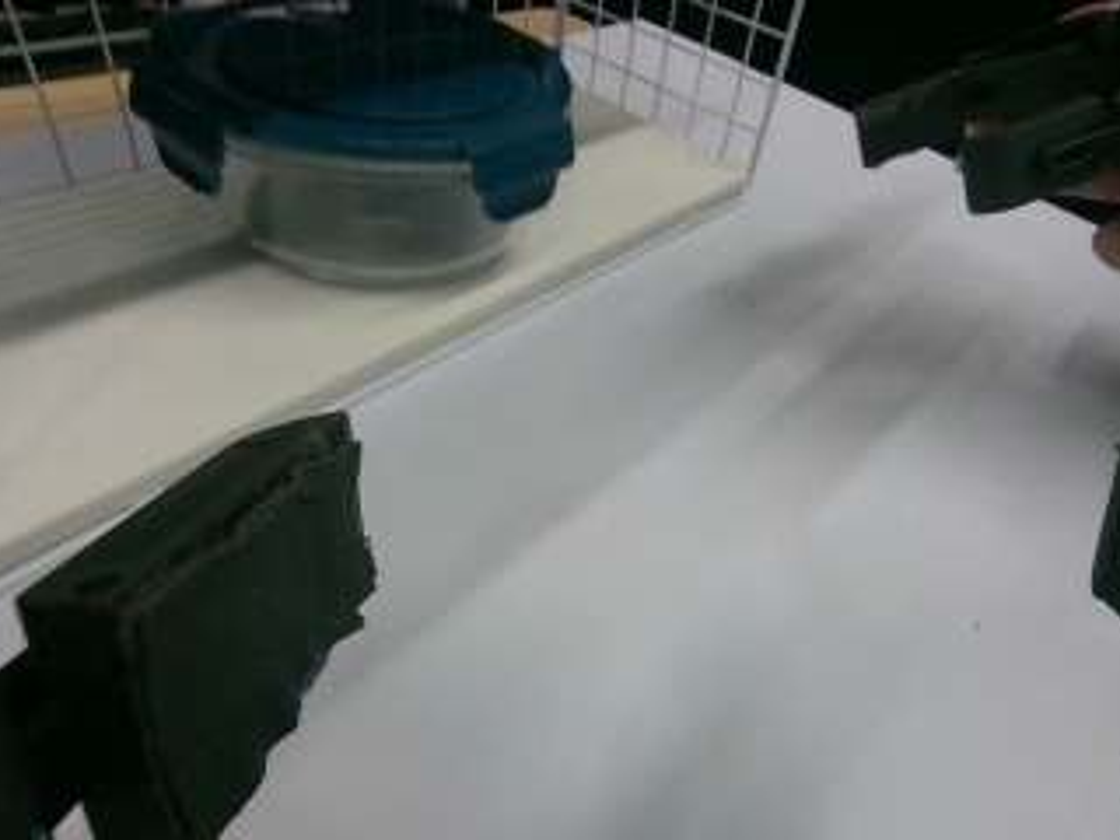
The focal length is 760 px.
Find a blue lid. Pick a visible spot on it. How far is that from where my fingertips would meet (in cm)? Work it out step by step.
Where the fingertips would meet: at (727, 463), depth ≈ 11.2 cm
Blue lid: at (393, 78), depth ≈ 27.2 cm
Forward = object depth − fingertip depth = 27.2 − 11.2 = 16.0 cm
Right of the fingertips ≈ -10.5 cm
Down from the fingertips ≈ -12.9 cm
Total distance = √(forward² + right² + down²) = √(16.0² + (-10.5)² + (-12.9)²) = 23.1 cm
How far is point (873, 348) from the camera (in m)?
0.36
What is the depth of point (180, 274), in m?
0.28
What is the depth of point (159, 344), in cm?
24.8
